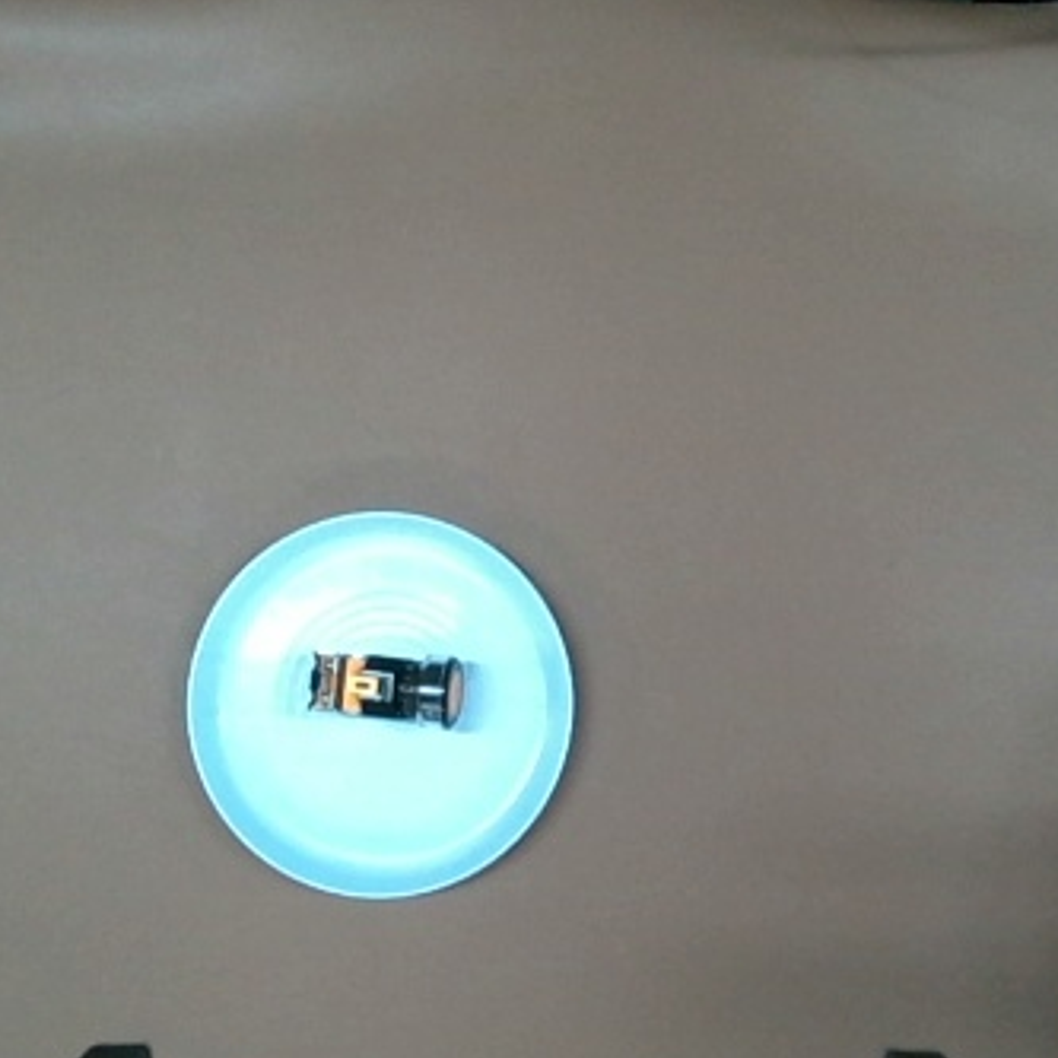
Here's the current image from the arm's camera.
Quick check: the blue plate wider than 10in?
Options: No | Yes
No
